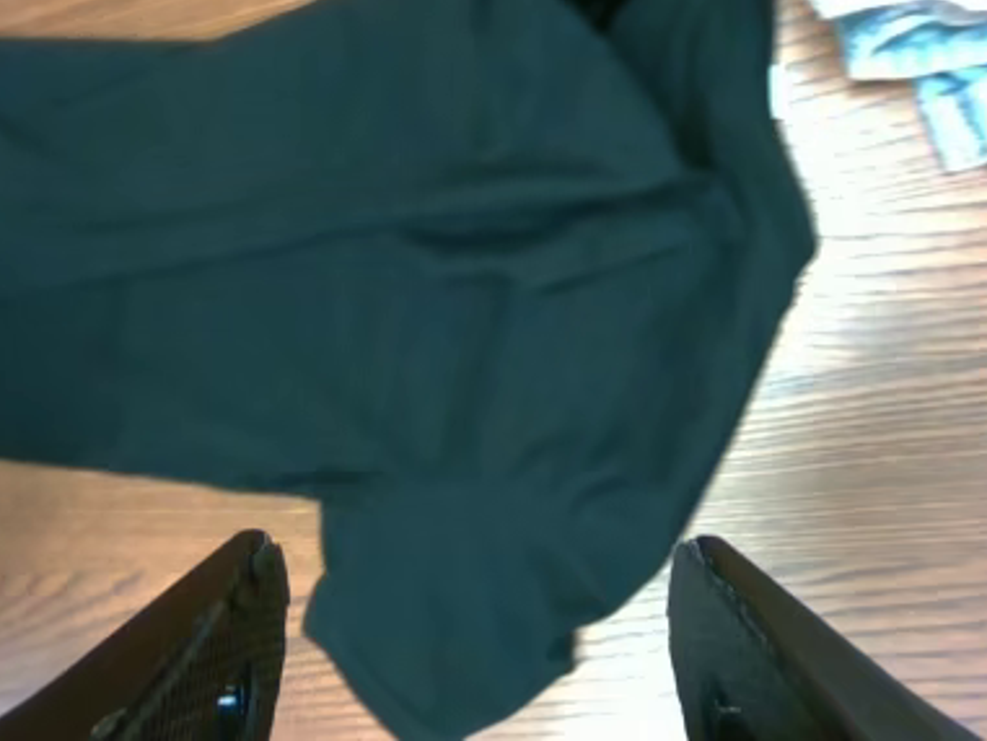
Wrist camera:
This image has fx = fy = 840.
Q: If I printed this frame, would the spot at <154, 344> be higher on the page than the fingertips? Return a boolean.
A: true
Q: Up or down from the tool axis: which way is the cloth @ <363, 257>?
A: down
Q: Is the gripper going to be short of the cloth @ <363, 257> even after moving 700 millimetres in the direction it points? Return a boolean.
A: false
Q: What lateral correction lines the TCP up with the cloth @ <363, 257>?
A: left 6.5 centimetres
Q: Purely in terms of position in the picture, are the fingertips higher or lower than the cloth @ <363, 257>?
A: lower
